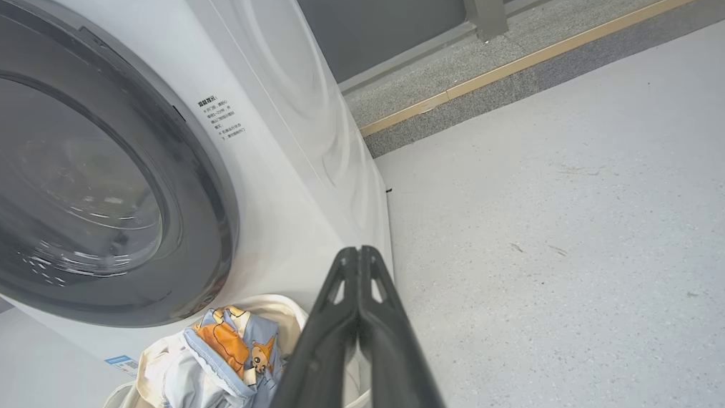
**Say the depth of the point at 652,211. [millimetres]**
606 millimetres

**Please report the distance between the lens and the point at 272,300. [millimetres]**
516 millimetres

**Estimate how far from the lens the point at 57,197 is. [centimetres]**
49.4 centimetres

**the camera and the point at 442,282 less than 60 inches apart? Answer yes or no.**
yes

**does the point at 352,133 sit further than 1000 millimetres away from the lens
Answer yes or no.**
no

